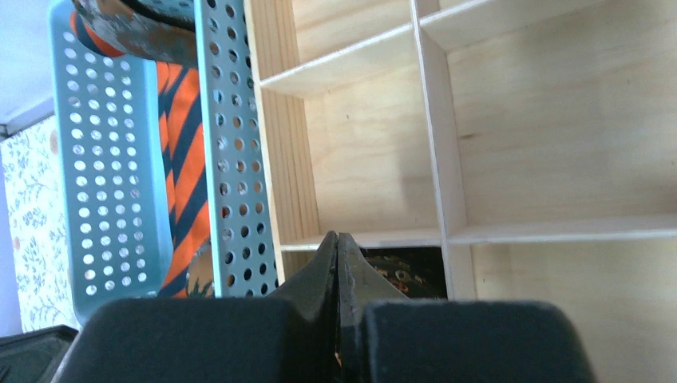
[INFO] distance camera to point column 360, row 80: 23.7 centimeters
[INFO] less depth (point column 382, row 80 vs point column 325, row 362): Point column 325, row 362
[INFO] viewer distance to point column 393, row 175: 23.0 centimeters
